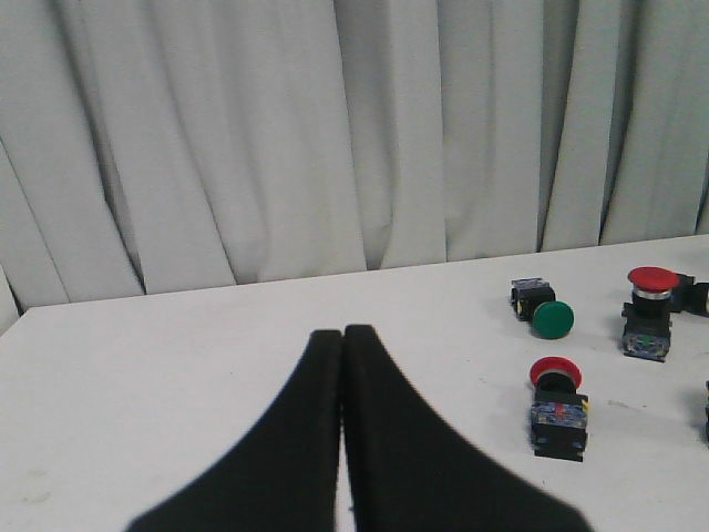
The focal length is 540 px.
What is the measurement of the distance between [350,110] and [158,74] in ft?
0.68

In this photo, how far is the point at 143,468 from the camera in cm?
41.5

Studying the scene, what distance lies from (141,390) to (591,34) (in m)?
0.58

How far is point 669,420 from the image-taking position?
40.8cm

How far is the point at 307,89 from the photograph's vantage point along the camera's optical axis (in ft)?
1.94

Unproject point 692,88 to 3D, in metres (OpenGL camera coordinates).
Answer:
(0.376, 0.171, -0.610)

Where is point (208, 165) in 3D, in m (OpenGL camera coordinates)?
(-0.169, 0.087, -0.628)

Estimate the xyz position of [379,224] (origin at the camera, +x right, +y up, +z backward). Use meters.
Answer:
(0.030, 0.021, -0.672)

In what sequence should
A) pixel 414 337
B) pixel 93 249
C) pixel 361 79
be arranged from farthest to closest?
pixel 93 249 → pixel 361 79 → pixel 414 337

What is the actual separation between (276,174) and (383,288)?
0.607 ft

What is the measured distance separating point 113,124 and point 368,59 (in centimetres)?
28.3

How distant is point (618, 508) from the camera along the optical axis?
0.34 m

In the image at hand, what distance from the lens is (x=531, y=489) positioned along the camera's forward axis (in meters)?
0.06

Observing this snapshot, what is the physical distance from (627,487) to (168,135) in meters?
0.53

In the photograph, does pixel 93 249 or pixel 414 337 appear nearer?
pixel 414 337

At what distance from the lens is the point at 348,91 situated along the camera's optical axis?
607 mm

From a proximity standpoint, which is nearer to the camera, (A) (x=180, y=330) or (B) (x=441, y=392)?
(B) (x=441, y=392)

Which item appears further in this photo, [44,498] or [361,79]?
[361,79]

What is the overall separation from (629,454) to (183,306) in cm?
48.9

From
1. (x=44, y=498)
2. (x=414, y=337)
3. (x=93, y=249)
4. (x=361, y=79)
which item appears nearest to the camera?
(x=44, y=498)

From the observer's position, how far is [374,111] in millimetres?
615

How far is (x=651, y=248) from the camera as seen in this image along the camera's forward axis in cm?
68.5

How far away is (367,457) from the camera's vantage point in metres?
0.07
